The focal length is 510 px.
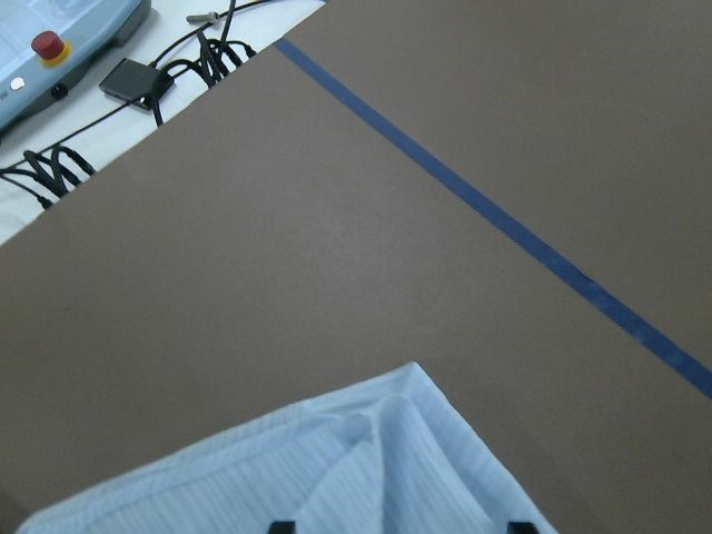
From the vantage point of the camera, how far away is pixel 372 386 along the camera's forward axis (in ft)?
0.801

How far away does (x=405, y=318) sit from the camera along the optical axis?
26.0 cm

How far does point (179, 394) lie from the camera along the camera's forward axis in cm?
26.6

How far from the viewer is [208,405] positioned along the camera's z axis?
0.854ft

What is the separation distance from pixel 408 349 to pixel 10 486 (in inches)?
8.46

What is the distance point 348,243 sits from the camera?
0.287m

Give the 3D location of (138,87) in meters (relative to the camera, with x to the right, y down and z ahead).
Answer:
(-0.224, -0.182, 0.526)

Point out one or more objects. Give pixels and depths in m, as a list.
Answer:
- cloth (333, 467): 0.222 m

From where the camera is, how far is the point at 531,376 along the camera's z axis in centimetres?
23.5

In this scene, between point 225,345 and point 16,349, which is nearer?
point 225,345

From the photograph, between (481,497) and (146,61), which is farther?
(146,61)

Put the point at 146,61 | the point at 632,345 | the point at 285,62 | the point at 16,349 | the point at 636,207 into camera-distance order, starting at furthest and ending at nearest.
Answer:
the point at 146,61
the point at 285,62
the point at 16,349
the point at 636,207
the point at 632,345

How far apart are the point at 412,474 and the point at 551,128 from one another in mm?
203

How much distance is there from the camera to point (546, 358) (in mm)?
237

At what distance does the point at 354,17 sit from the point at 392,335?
0.798 ft

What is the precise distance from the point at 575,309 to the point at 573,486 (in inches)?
3.11

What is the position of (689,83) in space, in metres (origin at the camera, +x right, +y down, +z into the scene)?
(0.187, -0.102, 0.289)

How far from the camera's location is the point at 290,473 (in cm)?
23.6
